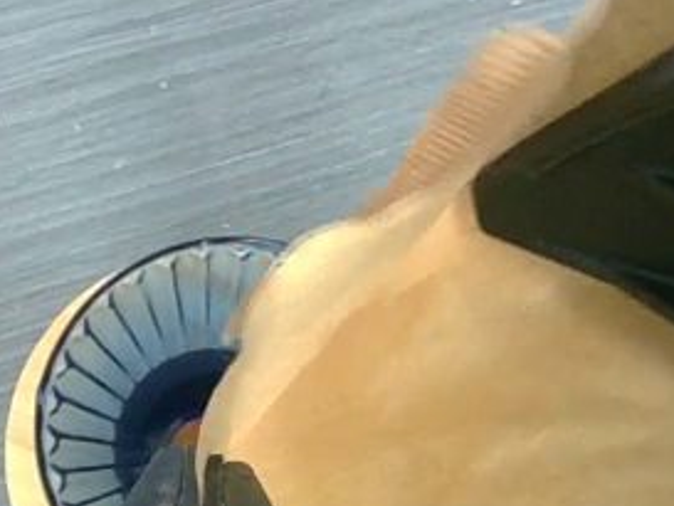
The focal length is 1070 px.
Q: Compute the depth of the spot at [351, 112] in camera coordinates. A rough figure will do. Write numbers in words.
A: forty-nine centimetres
Q: From the camera, how far is the spot at [164, 201]? A rough figure will do. Write numbers in words.
A: forty-six centimetres
Q: What distance separates the spot at [277, 235] from the camera? A rough figure will do. Write numbers in words.
A: forty-seven centimetres
